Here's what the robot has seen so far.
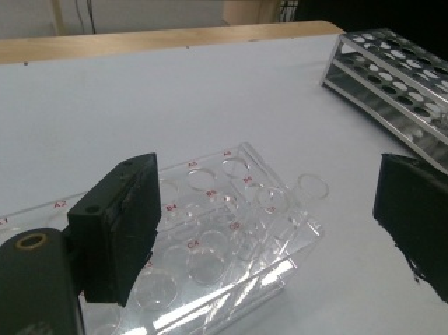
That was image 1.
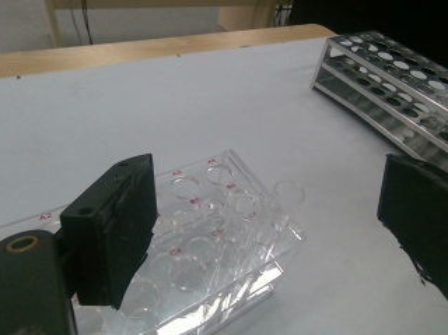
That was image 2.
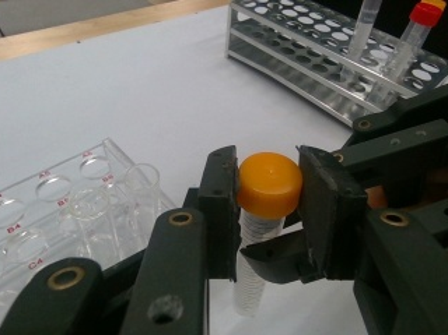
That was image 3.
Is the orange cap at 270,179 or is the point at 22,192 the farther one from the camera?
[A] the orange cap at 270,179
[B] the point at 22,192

B

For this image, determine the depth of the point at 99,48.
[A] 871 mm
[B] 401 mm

B

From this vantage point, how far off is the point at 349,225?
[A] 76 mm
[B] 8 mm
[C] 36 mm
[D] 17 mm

A

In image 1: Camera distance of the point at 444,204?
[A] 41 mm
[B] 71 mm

B

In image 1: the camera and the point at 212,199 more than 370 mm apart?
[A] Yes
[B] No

B

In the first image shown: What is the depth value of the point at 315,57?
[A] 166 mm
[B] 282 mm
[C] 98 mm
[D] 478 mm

D

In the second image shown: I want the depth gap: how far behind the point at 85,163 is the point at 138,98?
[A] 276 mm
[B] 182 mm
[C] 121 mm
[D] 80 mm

D

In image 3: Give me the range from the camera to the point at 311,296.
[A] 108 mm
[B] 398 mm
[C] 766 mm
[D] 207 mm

D

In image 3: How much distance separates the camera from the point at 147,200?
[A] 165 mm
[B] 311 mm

A

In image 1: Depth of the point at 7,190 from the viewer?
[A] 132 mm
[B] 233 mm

B

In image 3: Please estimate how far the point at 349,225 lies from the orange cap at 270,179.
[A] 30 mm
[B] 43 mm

A

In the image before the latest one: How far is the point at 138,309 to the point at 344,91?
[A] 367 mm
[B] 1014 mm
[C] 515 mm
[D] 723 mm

A

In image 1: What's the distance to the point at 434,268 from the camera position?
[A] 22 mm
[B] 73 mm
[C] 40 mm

B

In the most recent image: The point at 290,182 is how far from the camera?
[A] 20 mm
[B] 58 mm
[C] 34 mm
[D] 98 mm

D

